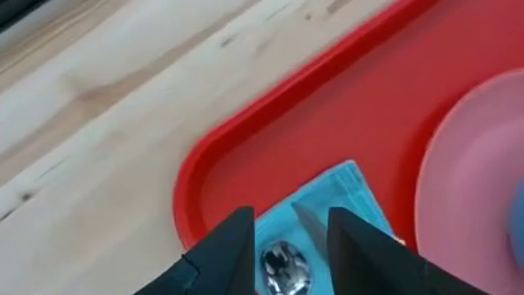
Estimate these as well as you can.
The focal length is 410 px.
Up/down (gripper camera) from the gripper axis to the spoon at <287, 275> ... down
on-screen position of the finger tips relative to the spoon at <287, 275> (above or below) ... above
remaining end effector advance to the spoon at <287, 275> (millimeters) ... 176
